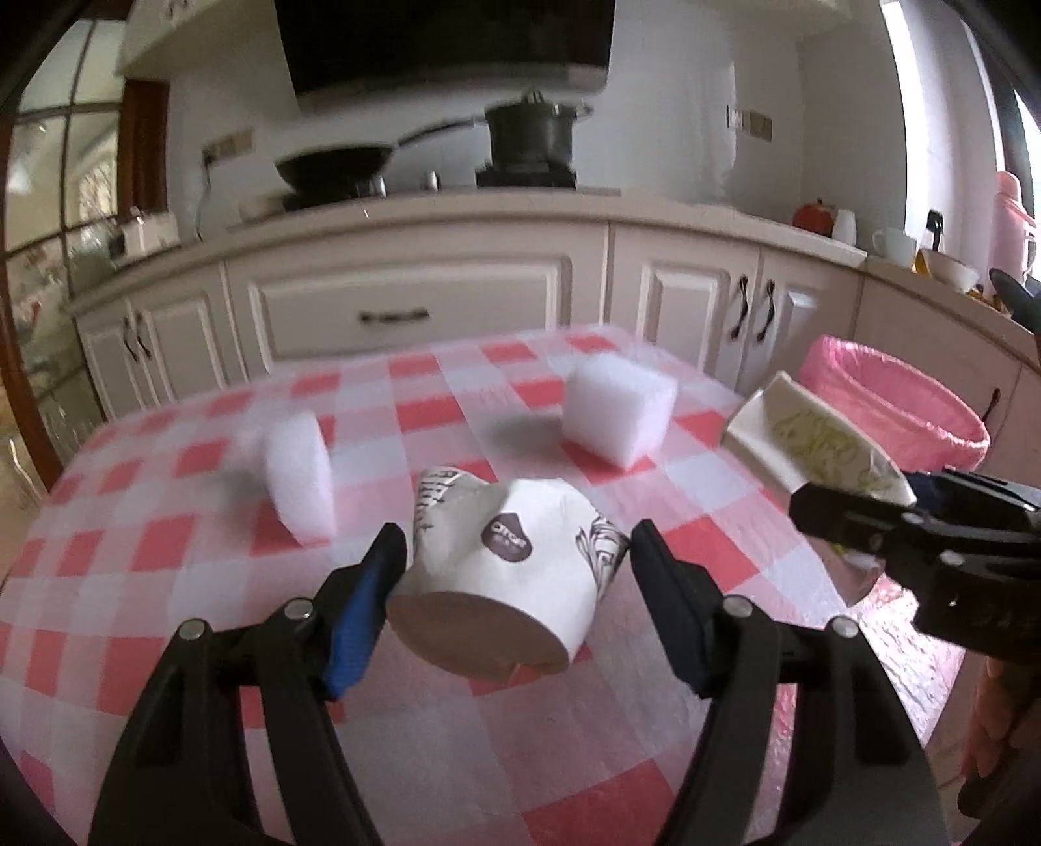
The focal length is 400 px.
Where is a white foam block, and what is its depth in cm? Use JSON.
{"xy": [619, 403], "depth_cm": 24.9}
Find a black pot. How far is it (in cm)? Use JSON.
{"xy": [529, 130], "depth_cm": 66.8}
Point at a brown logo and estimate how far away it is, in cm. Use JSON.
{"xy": [504, 535], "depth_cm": 8.6}
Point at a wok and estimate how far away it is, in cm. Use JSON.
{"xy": [330, 172], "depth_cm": 68.9}
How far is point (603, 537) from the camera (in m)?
0.103
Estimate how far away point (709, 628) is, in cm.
6.8
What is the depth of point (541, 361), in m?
0.452
